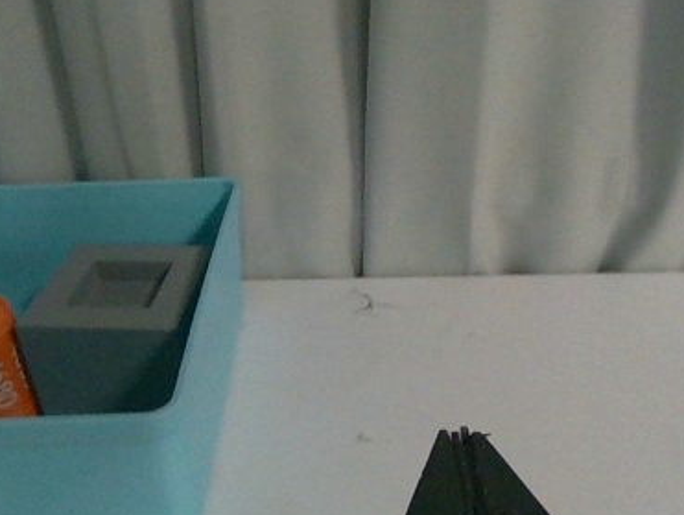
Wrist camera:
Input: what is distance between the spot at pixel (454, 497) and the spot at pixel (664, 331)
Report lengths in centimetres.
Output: Approximately 49.9 cm
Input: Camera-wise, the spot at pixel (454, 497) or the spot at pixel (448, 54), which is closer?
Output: The spot at pixel (454, 497)
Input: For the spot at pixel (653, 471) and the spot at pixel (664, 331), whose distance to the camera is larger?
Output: The spot at pixel (664, 331)
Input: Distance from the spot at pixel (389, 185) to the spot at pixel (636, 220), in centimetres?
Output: Approximately 19.9 cm
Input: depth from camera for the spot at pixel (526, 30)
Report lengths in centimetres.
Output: Approximately 47.7 cm
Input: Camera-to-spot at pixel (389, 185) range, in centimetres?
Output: Approximately 54.5 cm
